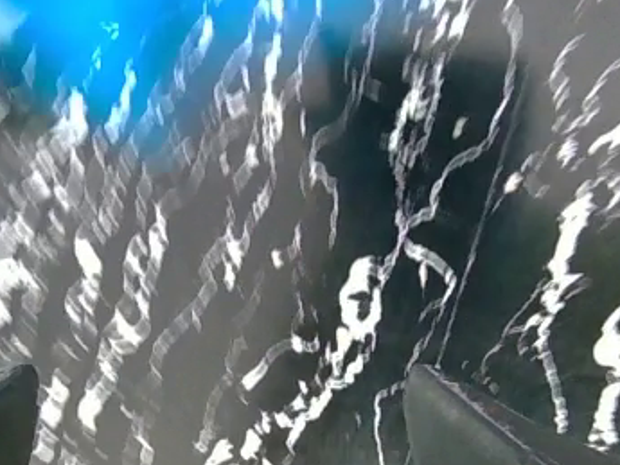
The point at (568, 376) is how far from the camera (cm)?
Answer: 32.1 centimeters.
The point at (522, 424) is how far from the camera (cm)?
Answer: 11.2 centimeters.
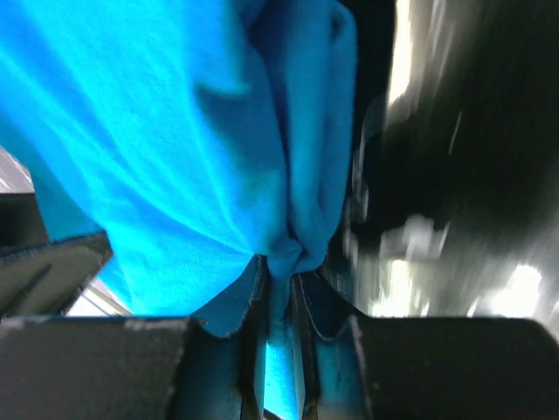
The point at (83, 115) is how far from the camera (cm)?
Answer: 15.3 centimeters.
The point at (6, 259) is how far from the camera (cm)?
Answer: 16.5 centimeters.
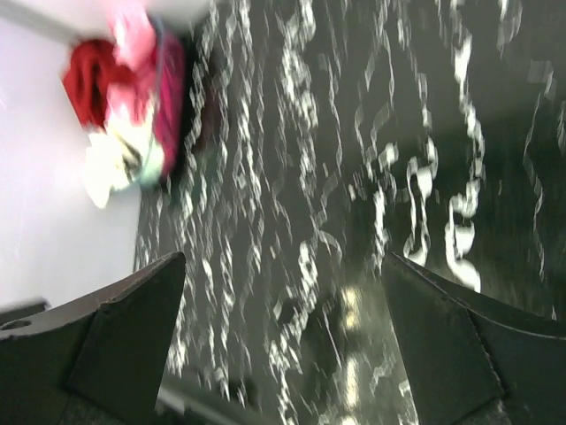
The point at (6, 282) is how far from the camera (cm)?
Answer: 65.6 centimeters.
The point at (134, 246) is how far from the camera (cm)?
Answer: 78.7 centimeters.
